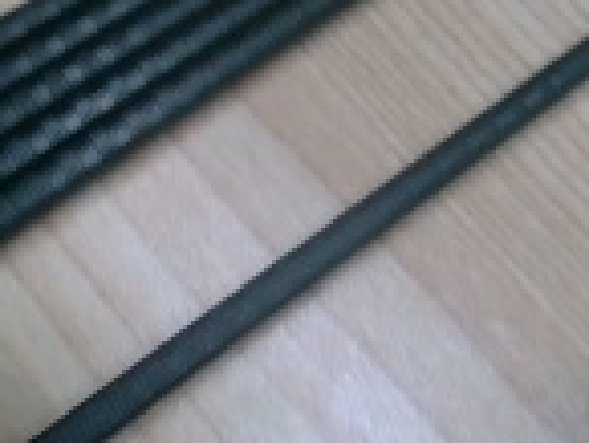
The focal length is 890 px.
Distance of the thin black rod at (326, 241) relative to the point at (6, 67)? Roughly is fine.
About 2 inches.
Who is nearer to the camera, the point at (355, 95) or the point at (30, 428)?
The point at (30, 428).
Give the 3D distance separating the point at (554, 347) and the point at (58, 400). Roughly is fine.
About 2 inches.
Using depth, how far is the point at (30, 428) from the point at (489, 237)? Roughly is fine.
About 2 inches.
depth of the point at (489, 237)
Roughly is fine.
About 4 inches.
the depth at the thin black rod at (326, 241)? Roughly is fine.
About 4 inches.
